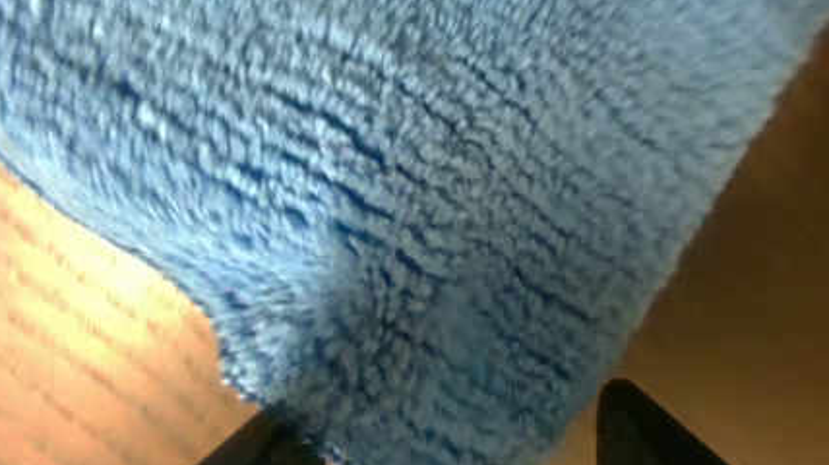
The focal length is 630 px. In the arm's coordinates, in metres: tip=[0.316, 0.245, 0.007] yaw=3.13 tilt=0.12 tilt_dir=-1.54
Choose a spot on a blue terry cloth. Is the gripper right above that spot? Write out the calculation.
Blue terry cloth: pixel (200, 20)
Where the gripper would land: (451, 366)
Error right in the picture ≈ -0.034 m
Error up in the picture ≈ 0.060 m
Picture right, in the arm's axes = (cos(yaw), sin(yaw)) = (cos(3.13), sin(3.13)) = (-1.000, 0.012)
Picture up, in the arm's axes = (-sin(yaw), cos(yaw)) = (-0.012, -1.000)
Move = error right * picture right + error up * picture up = -0.034 * (-1.000, 0.012) + 0.060 * (-0.012, -1.000) = (0.033, -0.060) m
Goal = tip + move = (0.316, 0.245) + (0.033, -0.060) = (0.349, 0.185) m
Length of the move = sqrt(0.033^2 + (-0.060)^2) = 0.068 m
Lined up (within 0.02 m)? 0.068 >= 0.02, so no
